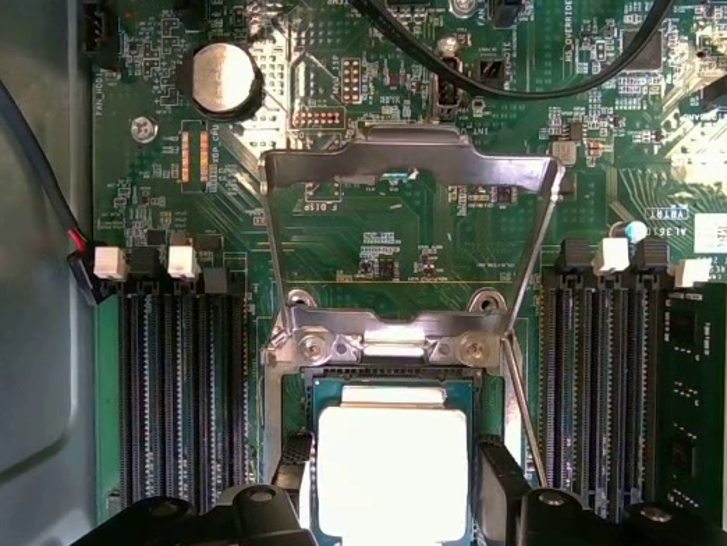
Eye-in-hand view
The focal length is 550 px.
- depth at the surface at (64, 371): 15.1 centimetres
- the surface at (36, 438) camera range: 13.8 centimetres
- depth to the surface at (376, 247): 16.2 centimetres
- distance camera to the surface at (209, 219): 16.3 centimetres
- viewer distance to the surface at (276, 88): 16.3 centimetres
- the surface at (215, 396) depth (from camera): 16.0 centimetres
